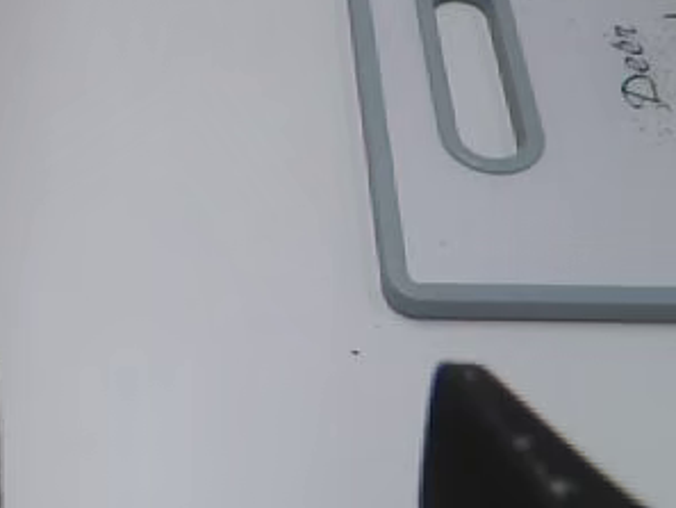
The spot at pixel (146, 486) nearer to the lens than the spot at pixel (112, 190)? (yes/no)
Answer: yes
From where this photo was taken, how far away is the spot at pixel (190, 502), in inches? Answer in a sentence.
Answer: The camera is separated from the spot at pixel (190, 502) by 13.8 inches.
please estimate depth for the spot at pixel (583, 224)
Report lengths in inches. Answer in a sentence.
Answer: Along the camera's viewing axis, the spot at pixel (583, 224) is 16.6 inches out.
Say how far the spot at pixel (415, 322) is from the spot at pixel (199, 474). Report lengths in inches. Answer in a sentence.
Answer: The vector from the spot at pixel (415, 322) to the spot at pixel (199, 474) has a length of 3.7 inches.
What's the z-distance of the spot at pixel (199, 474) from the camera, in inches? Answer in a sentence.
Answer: The spot at pixel (199, 474) has a depth from the camera of 14.0 inches.
